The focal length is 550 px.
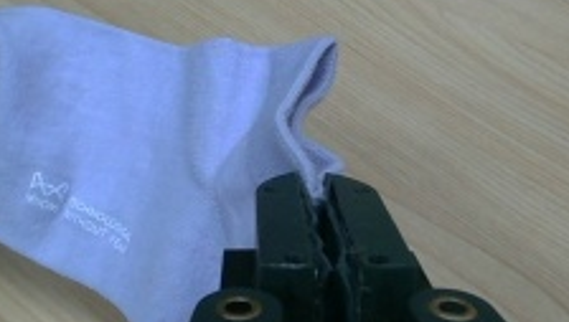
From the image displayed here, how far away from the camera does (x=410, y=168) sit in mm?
214

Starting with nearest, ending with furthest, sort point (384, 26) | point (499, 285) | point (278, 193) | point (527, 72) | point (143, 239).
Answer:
point (278, 193) < point (143, 239) < point (499, 285) < point (527, 72) < point (384, 26)

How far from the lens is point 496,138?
0.219 m

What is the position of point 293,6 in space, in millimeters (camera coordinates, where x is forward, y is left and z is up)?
(278, -4, 77)

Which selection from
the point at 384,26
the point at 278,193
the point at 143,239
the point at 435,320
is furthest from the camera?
the point at 384,26

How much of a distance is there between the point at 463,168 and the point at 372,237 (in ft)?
0.459

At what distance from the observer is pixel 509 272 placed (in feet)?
0.608

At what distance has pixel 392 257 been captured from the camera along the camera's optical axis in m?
0.078

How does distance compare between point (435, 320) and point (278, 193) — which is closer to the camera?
point (435, 320)

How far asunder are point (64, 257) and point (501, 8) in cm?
21.9

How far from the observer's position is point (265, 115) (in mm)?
135

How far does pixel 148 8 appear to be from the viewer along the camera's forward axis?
11.31 inches

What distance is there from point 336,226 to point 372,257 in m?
0.013

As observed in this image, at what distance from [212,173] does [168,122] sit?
3.3cm

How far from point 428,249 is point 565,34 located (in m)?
0.128

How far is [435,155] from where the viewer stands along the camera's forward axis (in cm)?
21.6

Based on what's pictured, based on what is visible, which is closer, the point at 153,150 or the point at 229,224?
the point at 229,224

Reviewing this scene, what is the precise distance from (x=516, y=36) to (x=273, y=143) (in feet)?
0.562

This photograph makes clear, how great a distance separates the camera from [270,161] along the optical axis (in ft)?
0.411

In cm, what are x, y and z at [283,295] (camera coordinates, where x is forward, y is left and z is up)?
(7.6, 0.0, -1.9)

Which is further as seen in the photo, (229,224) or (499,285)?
(499,285)

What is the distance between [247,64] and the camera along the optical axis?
5.88 inches

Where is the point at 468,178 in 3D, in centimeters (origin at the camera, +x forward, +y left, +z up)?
(20.8, -6.8, -0.7)
